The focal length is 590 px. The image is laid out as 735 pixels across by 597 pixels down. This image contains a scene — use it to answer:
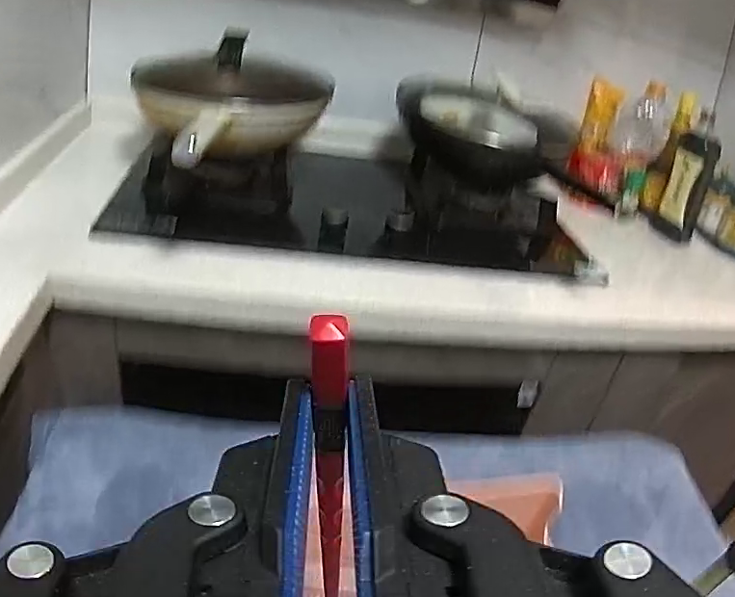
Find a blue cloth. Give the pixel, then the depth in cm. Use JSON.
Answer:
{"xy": [116, 483], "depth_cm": 48.4}

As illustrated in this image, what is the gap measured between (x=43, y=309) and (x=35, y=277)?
3.9cm

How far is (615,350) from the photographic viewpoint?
82.6 cm

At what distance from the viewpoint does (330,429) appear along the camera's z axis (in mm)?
122

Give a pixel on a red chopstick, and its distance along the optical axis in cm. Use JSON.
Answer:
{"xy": [329, 377], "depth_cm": 11.8}

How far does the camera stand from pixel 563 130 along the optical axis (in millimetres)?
930

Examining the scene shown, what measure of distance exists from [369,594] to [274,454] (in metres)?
0.034

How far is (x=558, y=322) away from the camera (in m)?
0.762

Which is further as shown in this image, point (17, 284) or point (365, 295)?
point (365, 295)

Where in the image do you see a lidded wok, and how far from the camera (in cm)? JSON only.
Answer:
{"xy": [231, 98], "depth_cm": 76.8}

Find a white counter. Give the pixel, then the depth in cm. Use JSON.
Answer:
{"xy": [424, 291], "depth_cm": 76.2}

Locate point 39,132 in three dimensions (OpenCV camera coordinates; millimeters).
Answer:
(-549, -270, 854)

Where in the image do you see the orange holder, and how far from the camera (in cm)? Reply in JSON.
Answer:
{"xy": [520, 498], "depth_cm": 38.6}

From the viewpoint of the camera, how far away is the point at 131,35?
3.366 feet

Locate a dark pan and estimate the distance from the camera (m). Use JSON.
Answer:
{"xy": [472, 137], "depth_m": 0.842}

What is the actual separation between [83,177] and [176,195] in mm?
184

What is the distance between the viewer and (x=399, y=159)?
117.7cm

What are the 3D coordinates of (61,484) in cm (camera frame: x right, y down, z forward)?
(-27.1, 17.5, 46.5)

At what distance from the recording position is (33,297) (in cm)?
59.2

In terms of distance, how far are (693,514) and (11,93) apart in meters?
1.049

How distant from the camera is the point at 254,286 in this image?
2.299ft

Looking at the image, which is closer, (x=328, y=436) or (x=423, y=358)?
(x=328, y=436)

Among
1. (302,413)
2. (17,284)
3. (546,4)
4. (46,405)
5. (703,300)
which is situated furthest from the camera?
(546,4)
